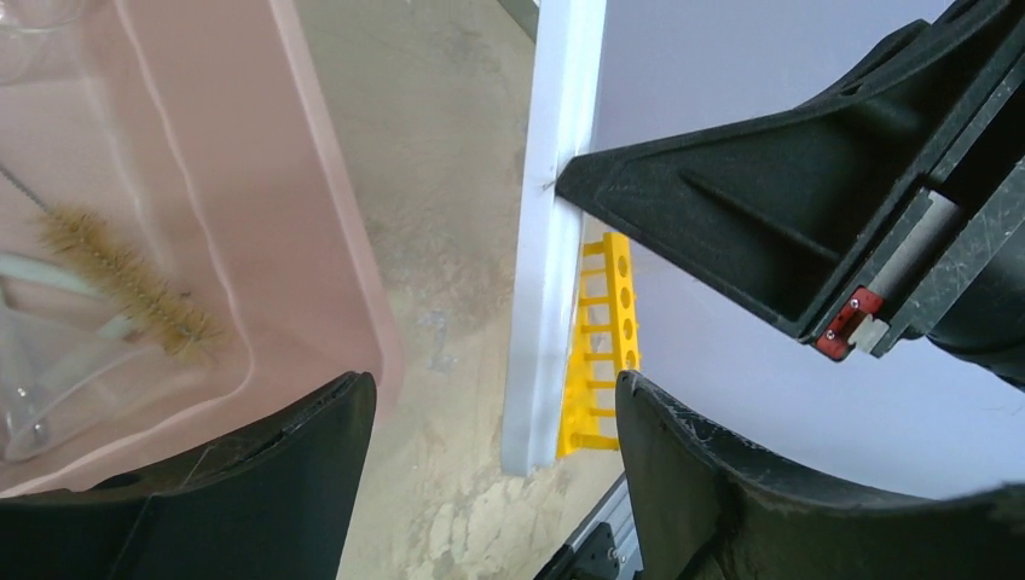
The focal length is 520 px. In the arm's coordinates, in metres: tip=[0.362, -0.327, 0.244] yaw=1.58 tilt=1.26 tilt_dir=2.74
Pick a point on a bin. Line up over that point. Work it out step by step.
Bin: at (326, 228)
Going straight down, the gripper lands at: (185, 396)
Error right in the picture ≈ -0.001 m
Error up in the picture ≈ 0.067 m
Picture right, in the arm's axes = (cos(yaw), sin(yaw)) = (cos(1.58), sin(1.58)) = (-0.009, 1.000)
Picture up, in the arm's axes = (-sin(yaw), cos(yaw)) = (-1.000, -0.009)
Move = error right · picture right + error up · picture up = -0.001 · (-0.009, 1.000) + 0.067 · (-1.000, -0.009) = (-0.067, -0.002) m
Goal = tip + move = (0.362, -0.327) + (-0.067, -0.002) = (0.295, -0.329) m
Length of the move = √((-0.067)² + (-0.002)²) = 0.067 m
Lined up before the move (within 0.02 m)? 0.067 ≥ 0.02, so no
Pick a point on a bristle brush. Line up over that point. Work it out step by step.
Bristle brush: at (127, 279)
Going straight down, the gripper lands at: (185, 396)
Error right in the picture ≈ -0.041 m
Error up in the picture ≈ 0.053 m
Picture right, in the arm's axes = (cos(yaw), sin(yaw)) = (cos(1.58), sin(1.58)) = (-0.009, 1.000)
Picture up, in the arm's axes = (-sin(yaw), cos(yaw)) = (-1.000, -0.009)
Move = error right · picture right + error up · picture up = -0.041 · (-0.009, 1.000) + 0.053 · (-1.000, -0.009) = (-0.053, -0.041) m
Goal = tip + move = (0.362, -0.327) + (-0.053, -0.041) = (0.309, -0.368) m
Length of the move = √((-0.053)² + (-0.041)²) = 0.067 m
Lined up before the move (within 0.02 m)? 0.067 ≥ 0.02, so no
